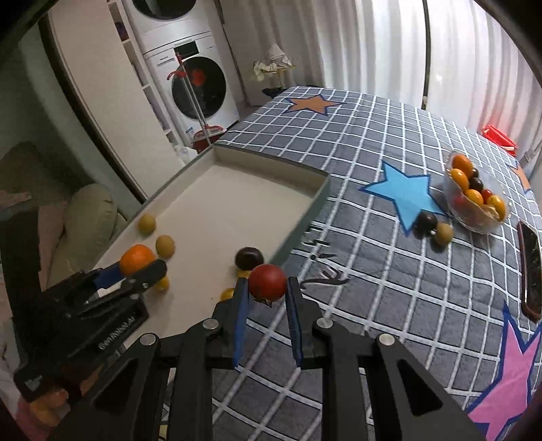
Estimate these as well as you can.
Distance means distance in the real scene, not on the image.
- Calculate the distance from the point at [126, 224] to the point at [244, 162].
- Around 199 mm.
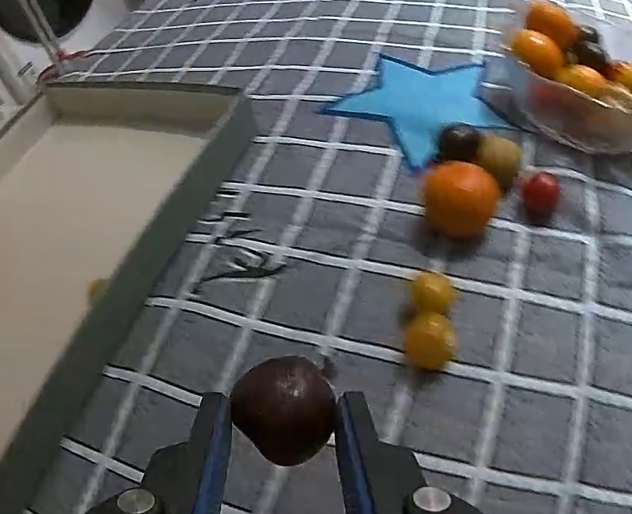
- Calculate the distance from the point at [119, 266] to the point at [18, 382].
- Around 93 mm.
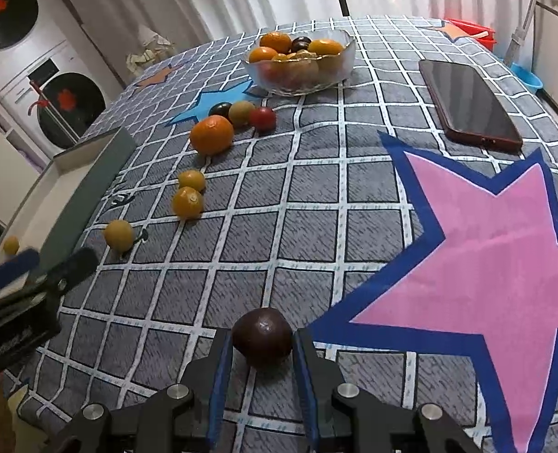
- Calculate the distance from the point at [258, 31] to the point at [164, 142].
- Around 420 mm.
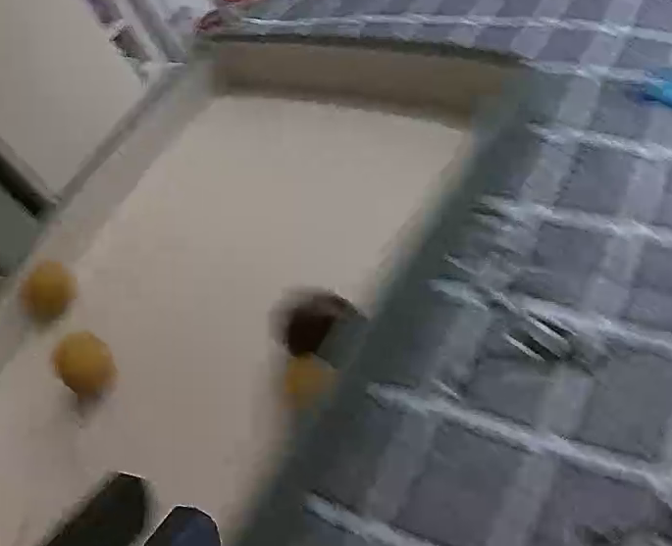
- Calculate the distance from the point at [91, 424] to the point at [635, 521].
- Around 217 mm.
